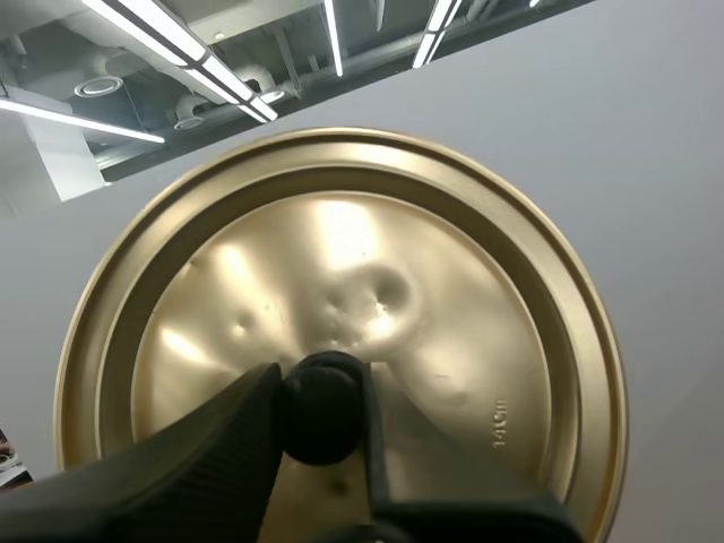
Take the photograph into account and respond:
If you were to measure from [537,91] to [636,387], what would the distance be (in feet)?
1.167

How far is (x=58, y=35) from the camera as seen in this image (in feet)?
9.251

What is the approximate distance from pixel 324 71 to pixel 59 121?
216.4 cm

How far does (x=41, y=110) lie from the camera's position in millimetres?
3210

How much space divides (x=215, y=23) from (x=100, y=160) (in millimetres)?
1922

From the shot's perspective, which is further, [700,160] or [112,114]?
[112,114]

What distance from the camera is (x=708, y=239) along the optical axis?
47.5cm

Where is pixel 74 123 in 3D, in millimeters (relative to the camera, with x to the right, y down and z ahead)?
(-2405, -1193, 3537)

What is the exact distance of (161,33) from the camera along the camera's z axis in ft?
7.251

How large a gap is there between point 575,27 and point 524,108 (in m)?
0.087

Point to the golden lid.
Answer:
(475,328)

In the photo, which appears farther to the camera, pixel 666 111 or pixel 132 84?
pixel 132 84

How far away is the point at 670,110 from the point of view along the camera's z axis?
0.440 meters

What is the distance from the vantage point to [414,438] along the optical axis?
74mm

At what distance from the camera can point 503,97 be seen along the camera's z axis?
1.421 feet

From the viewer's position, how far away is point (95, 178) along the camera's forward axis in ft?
12.288

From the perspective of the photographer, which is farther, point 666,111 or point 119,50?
point 119,50

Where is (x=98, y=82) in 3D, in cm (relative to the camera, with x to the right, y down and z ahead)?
(-211.6, -147.3, 339.8)
